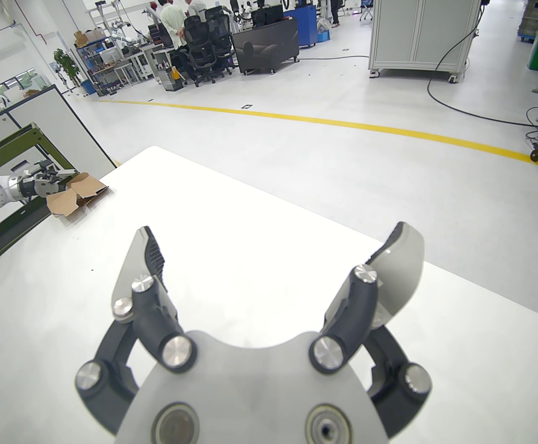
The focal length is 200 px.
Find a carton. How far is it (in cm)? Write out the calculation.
Position in the image: (83, 188)
Endpoints: (51, 211), (96, 179)
Size in pixels = √((96 − 51)² + (211 − 179)²) = 55 px
Actual size ≈ 13.3 cm
Distance = focal length × actual size ÷ size in pixels = 200 × 13.3 ÷ 55 = 48.4 cm
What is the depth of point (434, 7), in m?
1.542
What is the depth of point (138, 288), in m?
0.076
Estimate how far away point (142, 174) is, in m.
0.578
